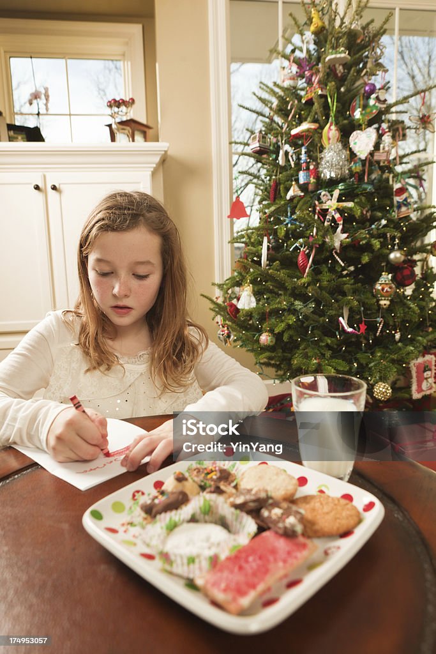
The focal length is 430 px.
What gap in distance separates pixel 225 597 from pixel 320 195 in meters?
1.55

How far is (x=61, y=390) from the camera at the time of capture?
44.3 inches

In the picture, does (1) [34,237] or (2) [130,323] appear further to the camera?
(1) [34,237]

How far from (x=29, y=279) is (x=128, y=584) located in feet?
7.07

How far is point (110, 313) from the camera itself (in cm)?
106

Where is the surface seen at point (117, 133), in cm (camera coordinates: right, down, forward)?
(-57, -109, 242)

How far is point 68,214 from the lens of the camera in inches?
90.4

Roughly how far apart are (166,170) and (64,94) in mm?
978

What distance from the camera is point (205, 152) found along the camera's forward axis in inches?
99.7

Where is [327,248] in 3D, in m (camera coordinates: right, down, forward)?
(0.41, -0.30, 1.61)

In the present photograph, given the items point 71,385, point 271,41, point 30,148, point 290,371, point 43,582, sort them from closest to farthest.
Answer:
point 43,582, point 71,385, point 290,371, point 30,148, point 271,41

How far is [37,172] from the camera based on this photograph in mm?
2252

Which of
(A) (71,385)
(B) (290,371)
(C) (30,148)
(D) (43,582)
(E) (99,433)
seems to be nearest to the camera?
(D) (43,582)

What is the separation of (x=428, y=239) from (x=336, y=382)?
8.99 ft

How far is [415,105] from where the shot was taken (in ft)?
9.25

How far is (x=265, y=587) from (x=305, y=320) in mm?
1358

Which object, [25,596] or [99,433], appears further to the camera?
[99,433]

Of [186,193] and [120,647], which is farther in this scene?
[186,193]

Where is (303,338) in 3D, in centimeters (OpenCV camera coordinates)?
(33, 5, 167)

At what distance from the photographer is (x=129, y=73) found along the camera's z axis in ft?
9.21

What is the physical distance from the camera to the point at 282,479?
531 mm

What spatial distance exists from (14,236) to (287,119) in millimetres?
1494

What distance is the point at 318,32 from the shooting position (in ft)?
5.41
